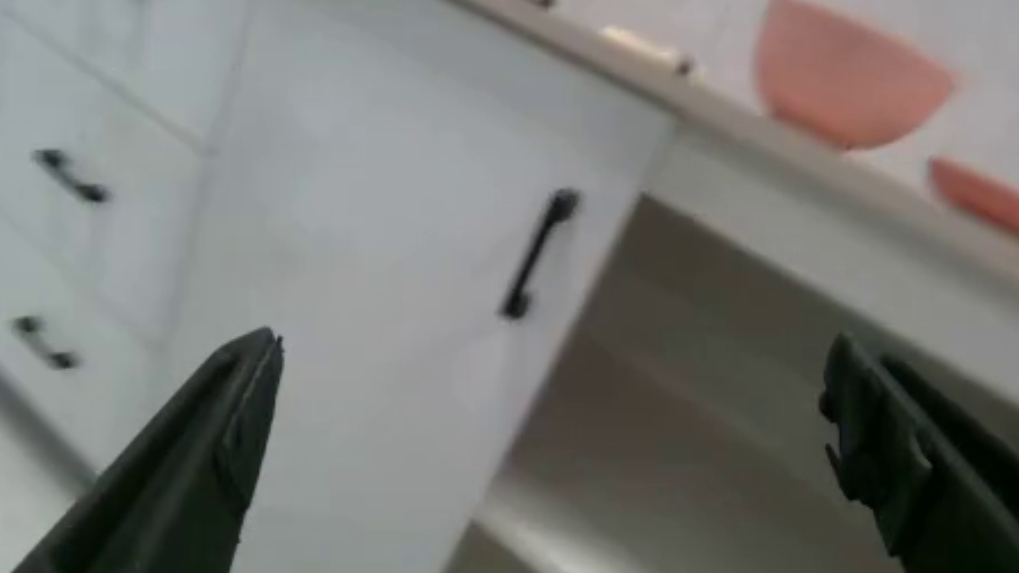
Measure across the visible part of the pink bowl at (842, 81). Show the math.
Real span: about 12.4 cm
Edge pixels: (756, 44), (925, 118)
Span in pixels = sqrt((925 - 756)^2 + (118 - 44)^2) = 184 px
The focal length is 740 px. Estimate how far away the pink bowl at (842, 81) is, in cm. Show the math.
Distance from the camera = focal length * real span / span in pixels = 740 * 12.4 / 184 = 49.9 cm
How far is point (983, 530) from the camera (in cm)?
8.5
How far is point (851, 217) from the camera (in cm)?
40.7
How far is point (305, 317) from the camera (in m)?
0.666
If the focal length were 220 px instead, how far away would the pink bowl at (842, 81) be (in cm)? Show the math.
Distance from the camera = focal length * real span / span in pixels = 220 * 12.4 / 184 = 14.8 cm
